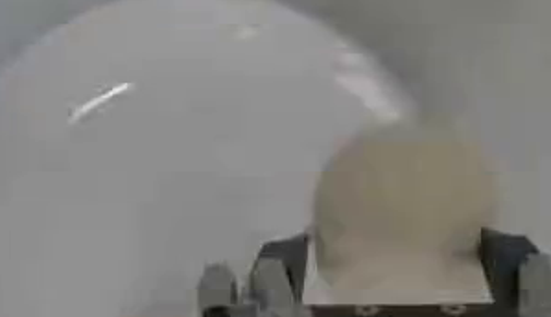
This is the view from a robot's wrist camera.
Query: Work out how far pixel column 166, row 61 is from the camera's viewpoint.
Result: 0.378 m
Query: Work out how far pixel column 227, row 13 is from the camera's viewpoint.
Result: 0.380 m
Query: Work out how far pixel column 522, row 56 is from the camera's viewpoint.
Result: 0.430 m
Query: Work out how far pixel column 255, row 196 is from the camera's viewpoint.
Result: 0.398 m
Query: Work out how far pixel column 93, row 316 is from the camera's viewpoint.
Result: 0.384 m
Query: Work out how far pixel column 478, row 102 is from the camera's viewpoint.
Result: 0.426 m
